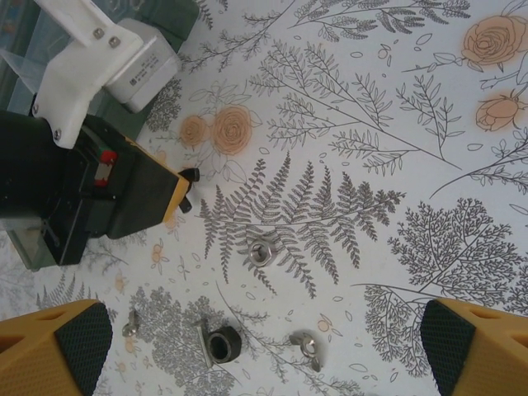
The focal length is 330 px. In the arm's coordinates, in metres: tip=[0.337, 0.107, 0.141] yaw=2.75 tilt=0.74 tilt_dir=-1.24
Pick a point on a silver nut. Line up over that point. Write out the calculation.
Silver nut: pixel (262, 255)
Where the gripper would land: (370, 264)
Gap right in the picture ≈ -0.077 m
Gap up in the picture ≈ 0.003 m
Picture right, in the arm's axes = (cos(yaw), sin(yaw)) = (cos(2.75), sin(2.75)) = (-0.924, 0.382)
Picture up, in the arm's axes = (-sin(yaw), cos(yaw)) = (-0.382, -0.924)
Move = gap right × picture right + gap up × picture up = -0.077 × (-0.924, 0.382) + 0.003 × (-0.382, -0.924) = (0.070, -0.032) m
Goal = tip + move = (0.337, 0.107) + (0.070, -0.032) = (0.407, 0.075) m
Distance to move = √(0.070² + (-0.032)²) = 0.077 m
Already lined up (within 0.02 m)? 0.077 ≥ 0.02, so no
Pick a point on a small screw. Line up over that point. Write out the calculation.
Small screw: pixel (114, 41)
Where the gripper would land: (370, 264)
Gap right in the picture ≈ -0.093 m
Gap up in the picture ≈ 0.116 m
Picture right, in the arm's axes = (cos(yaw), sin(yaw)) = (cos(2.75), sin(2.75)) = (-0.924, 0.382)
Picture up, in the arm's axes = (-sin(yaw), cos(yaw)) = (-0.382, -0.924)
Move = gap right × picture right + gap up × picture up = -0.093 × (-0.924, 0.382) + 0.116 × (-0.382, -0.924) = (0.042, -0.143) m
Goal = tip + move = (0.337, 0.107) + (0.042, -0.143) = (0.379, -0.036) m
Distance to move = √(0.042² + (-0.143)²) = 0.149 m
Already lined up (within 0.02 m)? 0.149 ≥ 0.02, so no
